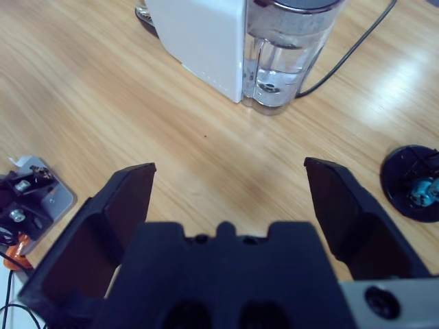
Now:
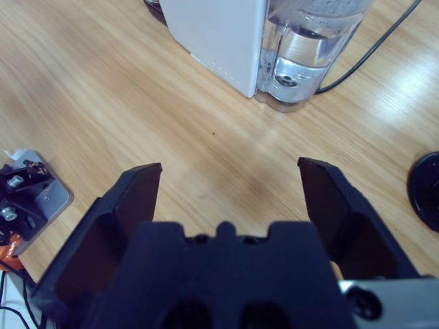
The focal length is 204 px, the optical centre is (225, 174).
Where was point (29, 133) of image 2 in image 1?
[32, 142]
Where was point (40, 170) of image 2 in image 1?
[46, 174]
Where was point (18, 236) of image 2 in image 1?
[25, 237]
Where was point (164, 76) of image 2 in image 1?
[158, 85]
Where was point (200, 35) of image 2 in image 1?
[190, 49]
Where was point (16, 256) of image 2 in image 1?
[23, 256]
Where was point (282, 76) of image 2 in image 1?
[265, 84]
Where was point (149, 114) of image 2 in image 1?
[146, 121]
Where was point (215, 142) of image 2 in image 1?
[206, 144]
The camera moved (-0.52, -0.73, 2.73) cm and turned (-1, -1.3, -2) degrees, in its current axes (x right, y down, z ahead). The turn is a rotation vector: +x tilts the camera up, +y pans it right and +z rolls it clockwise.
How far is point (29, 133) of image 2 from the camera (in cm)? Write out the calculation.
Same point in image 1: (32, 142)
Lens distortion: too large to triangulate
Estimated depth ≈ 30.9 cm
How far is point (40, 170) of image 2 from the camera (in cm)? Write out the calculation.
Same point in image 1: (46, 174)
Lens distortion: small
Without the rotation = (46, 174) rotated by (1, 1.3, 2) degrees = (54, 164)
Parallax in x = 54 − 40 = 14 px
Pixels from centre = 54 − 225 = -171 px
Depth = (focal length × move right − pixels from centre × move ahead) ÷ parallax = (204 × (-0.52) − (-171) × 2.73) ÷ 14 = (-106.08 − (-466.83)) ÷ 14 = 360.75 ÷ 14 = 25.8 cm
